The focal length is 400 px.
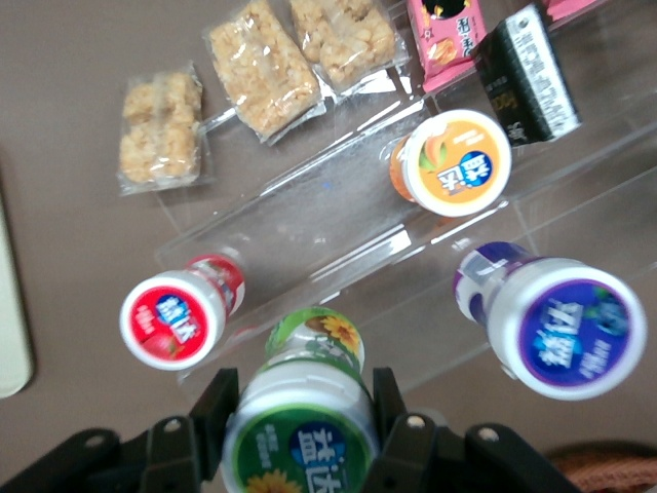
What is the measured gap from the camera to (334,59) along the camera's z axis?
31.0cm

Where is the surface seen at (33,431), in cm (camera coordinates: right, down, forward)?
(-32.3, 19.9, 42.3)

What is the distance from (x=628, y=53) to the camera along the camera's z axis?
353 mm

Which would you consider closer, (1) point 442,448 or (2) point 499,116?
(1) point 442,448

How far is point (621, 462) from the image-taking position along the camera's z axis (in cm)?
36.4

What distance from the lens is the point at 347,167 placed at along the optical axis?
372 millimetres

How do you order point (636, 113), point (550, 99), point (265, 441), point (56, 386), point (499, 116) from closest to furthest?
point (265, 441) < point (550, 99) < point (499, 116) < point (636, 113) < point (56, 386)

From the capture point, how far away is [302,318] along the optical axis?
0.197m

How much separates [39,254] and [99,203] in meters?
0.083

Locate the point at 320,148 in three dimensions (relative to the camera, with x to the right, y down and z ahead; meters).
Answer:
(-0.012, -0.092, 0.370)

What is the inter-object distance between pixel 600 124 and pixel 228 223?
0.360 metres

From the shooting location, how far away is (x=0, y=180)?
38.4 centimetres

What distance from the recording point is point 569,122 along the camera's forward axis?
0.750 ft

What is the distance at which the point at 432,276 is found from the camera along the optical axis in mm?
385

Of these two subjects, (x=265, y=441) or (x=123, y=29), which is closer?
(x=265, y=441)

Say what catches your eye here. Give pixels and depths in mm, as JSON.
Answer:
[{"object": "red-bodied bottle", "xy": [181, 311], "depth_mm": 221}, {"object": "green gum", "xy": [304, 401], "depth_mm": 127}]

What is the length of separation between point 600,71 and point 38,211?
1.801 ft

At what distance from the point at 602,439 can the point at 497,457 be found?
0.432m
